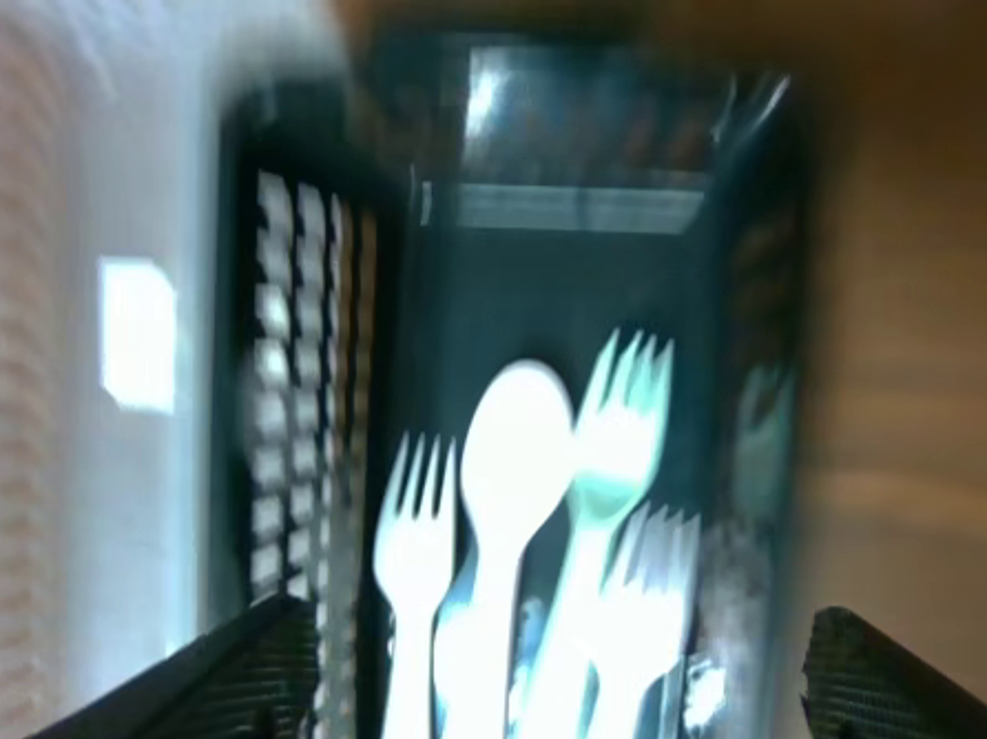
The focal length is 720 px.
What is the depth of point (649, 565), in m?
0.221
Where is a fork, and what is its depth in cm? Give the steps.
Pixel: (638, 629)
Edges: (587, 643), (673, 663)
Apparent size = √((673 - 587)² + (663 - 643)²) = 88 px
True size ≈ 2.7 cm
Distance = focal length × true size / apparent size = 720 × 2.7 / 88 = 22.1 cm
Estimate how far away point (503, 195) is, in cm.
22.2
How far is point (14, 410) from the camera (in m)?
0.256
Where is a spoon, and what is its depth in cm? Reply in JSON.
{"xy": [521, 456], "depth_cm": 21.9}
